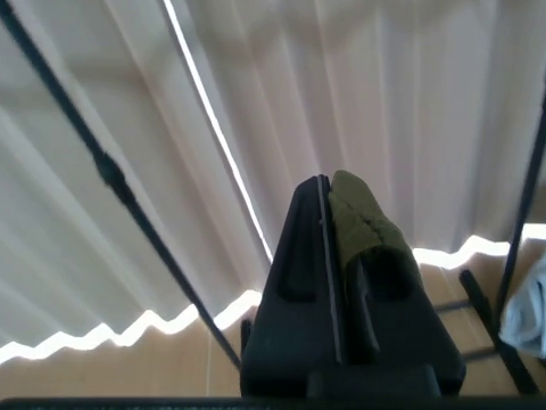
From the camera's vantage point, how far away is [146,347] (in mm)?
1294

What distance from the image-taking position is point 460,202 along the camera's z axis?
101.2cm

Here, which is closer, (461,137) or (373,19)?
(373,19)

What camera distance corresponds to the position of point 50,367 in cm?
134.5

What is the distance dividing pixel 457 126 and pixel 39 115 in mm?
930

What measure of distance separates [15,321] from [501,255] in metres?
1.619

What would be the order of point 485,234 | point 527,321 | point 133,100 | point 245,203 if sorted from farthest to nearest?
point 485,234
point 245,203
point 133,100
point 527,321

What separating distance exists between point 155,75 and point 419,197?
2.493ft

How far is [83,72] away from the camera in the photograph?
2.336ft

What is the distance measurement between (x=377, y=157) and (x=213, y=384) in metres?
0.831

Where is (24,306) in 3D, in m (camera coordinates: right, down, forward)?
(-0.787, 0.323, 1.221)

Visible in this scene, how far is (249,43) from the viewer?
2.429 ft

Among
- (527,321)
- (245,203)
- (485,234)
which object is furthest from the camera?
(485,234)

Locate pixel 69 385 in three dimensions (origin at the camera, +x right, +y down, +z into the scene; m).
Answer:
(-0.676, 0.602, 1.275)

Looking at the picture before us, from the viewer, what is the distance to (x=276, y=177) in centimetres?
96.0

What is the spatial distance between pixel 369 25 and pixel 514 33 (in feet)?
1.047

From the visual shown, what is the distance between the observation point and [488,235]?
3.746 ft

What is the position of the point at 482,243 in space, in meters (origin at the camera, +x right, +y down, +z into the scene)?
(0.686, 0.124, 1.160)

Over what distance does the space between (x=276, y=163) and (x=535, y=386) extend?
868 millimetres

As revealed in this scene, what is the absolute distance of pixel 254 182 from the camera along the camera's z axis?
92.3 cm

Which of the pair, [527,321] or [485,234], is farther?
[485,234]

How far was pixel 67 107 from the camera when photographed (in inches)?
19.95

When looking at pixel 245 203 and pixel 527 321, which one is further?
pixel 245 203
